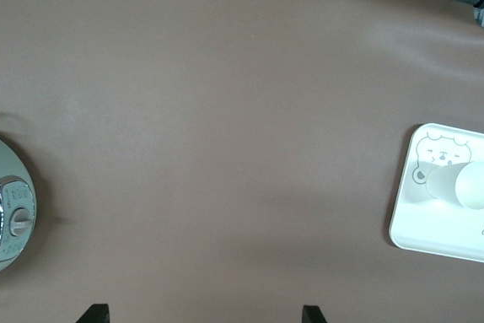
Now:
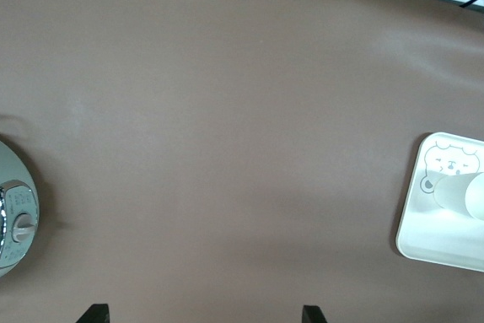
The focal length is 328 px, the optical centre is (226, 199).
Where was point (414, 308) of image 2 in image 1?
[408, 298]
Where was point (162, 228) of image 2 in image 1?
[157, 222]
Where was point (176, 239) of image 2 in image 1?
[172, 232]
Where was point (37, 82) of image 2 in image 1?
[32, 79]
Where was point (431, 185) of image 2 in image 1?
[423, 176]
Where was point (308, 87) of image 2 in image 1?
[299, 80]
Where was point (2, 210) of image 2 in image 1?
[0, 205]
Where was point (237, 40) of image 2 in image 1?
[228, 35]
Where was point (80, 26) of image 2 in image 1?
[74, 24]
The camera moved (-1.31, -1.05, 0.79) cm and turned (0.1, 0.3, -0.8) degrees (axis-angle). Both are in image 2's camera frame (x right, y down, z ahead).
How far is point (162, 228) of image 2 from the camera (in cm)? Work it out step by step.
Same point in image 1: (157, 222)
Lens distortion: small
Corrected for the turn = (157, 222) rotated by (-0.1, -0.3, 0.8) degrees = (155, 222)
Parallax in x = 155 - 162 = -7 px, too small to triangulate
Depth by eye ≈ 54.5 cm
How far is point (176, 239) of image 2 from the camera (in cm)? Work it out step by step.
Same point in image 1: (172, 232)
Lens distortion: small
Corrected for the turn = (172, 232) rotated by (-0.1, -0.3, 0.8) degrees = (170, 232)
Parallax in y = 232 - 239 = -7 px, too small to triangulate
Depth by eye ≈ 54.8 cm
